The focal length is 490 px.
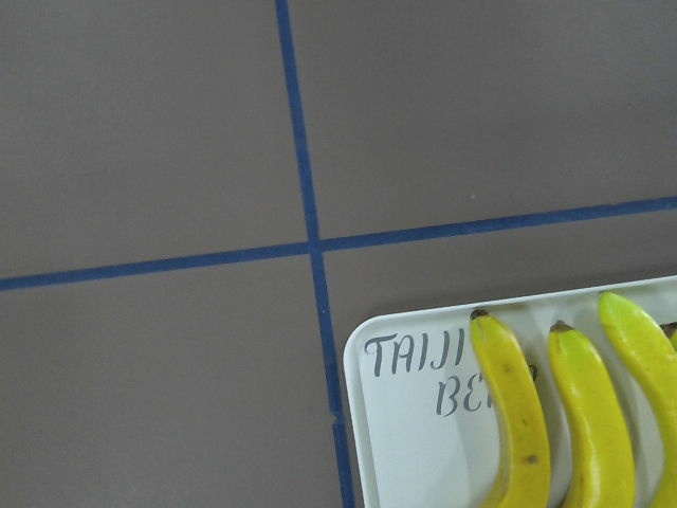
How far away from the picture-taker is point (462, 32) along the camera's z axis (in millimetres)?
388

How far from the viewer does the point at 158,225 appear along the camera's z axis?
392 millimetres

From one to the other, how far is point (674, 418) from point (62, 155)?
1.666 ft

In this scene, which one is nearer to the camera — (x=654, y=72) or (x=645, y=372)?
(x=645, y=372)

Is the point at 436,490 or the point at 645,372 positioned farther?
the point at 436,490

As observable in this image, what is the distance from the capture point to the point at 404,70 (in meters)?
0.389

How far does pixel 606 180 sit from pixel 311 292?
0.247 m

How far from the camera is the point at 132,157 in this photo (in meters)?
0.394

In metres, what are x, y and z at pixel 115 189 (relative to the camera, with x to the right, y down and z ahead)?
(-0.179, -0.053, 0.394)

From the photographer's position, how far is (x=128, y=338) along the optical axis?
1.286 feet

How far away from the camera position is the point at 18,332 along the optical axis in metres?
0.394

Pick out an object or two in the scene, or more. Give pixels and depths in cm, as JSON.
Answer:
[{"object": "bananas", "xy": [518, 423], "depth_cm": 34.9}]

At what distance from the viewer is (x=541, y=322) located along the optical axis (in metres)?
0.384

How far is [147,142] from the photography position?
394 mm

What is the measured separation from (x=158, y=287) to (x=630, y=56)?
0.415m

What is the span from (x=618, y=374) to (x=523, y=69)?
0.821 ft

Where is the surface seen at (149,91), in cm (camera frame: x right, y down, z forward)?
(-15.2, -13.2, 39.4)
